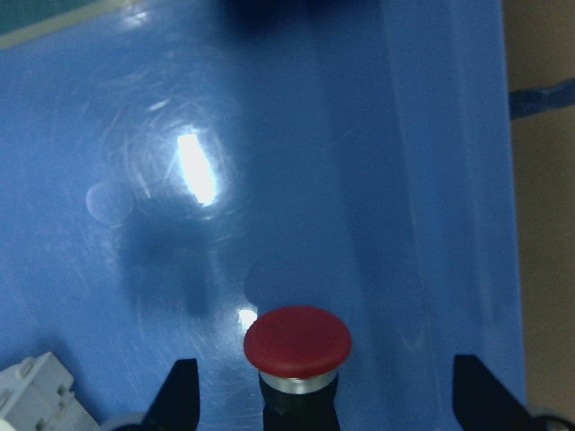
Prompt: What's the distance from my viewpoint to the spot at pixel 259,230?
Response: The spot at pixel 259,230 has a depth from the camera of 15.6 cm.

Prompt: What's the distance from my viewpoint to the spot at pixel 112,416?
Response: The spot at pixel 112,416 has a depth from the camera of 17.4 cm.

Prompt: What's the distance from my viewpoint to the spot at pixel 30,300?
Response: The spot at pixel 30,300 has a depth from the camera of 15.5 cm.

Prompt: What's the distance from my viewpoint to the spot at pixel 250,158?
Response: The spot at pixel 250,158 has a depth from the camera of 14.8 cm.

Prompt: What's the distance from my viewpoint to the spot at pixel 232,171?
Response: The spot at pixel 232,171 has a depth from the camera of 14.9 cm.

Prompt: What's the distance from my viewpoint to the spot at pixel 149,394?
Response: The spot at pixel 149,394 has a depth from the camera of 17.3 cm.

